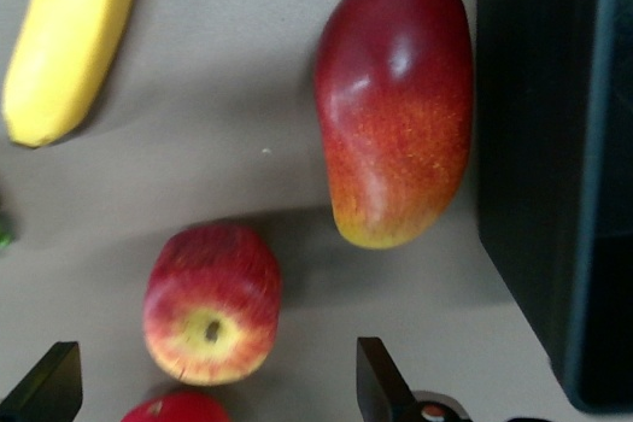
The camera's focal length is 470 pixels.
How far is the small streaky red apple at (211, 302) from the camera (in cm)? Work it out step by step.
Real size ≈ 7.6 cm
Edge pixels: (206, 385), (217, 223)
Apparent size = √((217 - 206)² + (385 - 223)²) = 162 px
Depth = focal length · real size / apparent size = 470 · 7.6 / 162 = 22.0 cm
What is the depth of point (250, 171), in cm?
24.3
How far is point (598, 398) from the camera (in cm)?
16.6
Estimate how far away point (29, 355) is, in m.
0.29
